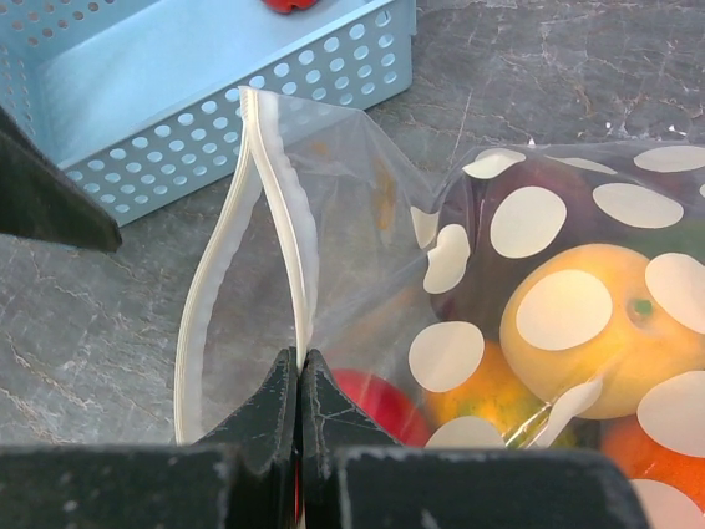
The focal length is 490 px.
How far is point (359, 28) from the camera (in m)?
0.25
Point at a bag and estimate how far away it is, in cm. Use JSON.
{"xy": [512, 305], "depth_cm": 17.8}
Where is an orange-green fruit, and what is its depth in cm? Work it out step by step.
Location: (643, 347)
Endpoints: (543, 265), (641, 397)
Size in pixels = √((641 − 543)² + (397 − 265)²) = 164 px
Physical size ≈ 5.3 cm
Distance from the camera = focal length × physical size ÷ size in pixels = 490 × 5.3 ÷ 164 = 15.8 cm
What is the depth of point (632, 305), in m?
0.16
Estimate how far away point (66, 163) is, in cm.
26.6
